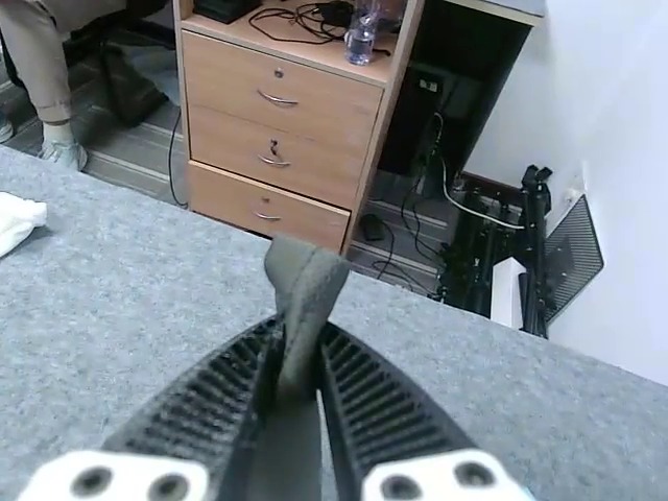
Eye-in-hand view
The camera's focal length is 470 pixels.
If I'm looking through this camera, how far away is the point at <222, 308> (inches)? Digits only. 17.8
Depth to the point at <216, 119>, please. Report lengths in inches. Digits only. 45.6
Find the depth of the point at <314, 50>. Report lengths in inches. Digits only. 40.4
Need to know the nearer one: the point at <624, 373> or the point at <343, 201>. point at <624, 373>
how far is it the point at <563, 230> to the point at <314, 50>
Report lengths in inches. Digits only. 27.4
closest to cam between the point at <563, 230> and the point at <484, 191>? point at <563, 230>
